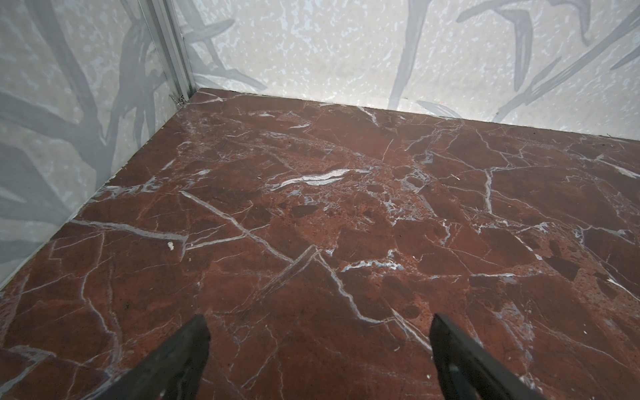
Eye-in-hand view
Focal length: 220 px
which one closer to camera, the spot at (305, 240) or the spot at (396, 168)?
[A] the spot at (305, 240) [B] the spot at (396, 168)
A

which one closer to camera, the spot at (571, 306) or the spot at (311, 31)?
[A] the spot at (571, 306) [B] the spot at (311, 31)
A

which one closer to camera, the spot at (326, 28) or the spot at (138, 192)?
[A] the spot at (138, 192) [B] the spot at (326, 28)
A

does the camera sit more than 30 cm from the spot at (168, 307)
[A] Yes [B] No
B

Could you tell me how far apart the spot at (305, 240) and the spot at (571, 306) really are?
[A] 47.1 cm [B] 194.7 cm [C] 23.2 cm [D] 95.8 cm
C

